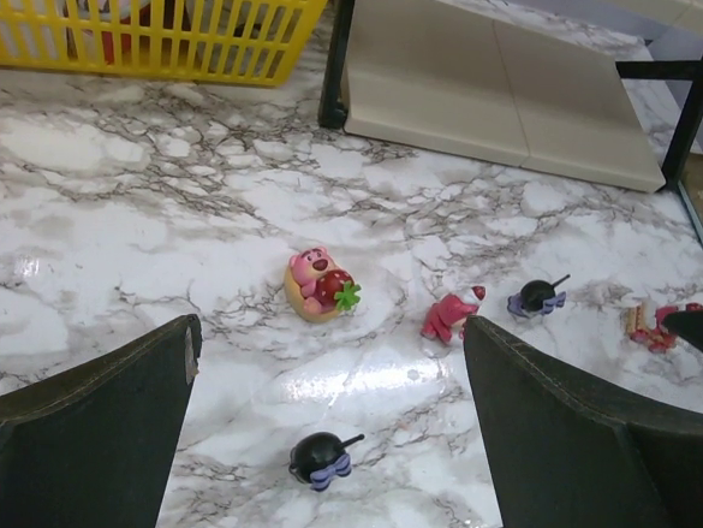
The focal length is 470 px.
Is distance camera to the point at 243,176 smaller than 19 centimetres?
No
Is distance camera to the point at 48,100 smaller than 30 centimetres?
No
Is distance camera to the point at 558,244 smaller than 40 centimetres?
No
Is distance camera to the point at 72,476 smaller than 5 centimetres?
No
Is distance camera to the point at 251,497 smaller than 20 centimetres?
No
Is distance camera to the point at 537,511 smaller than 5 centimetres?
No
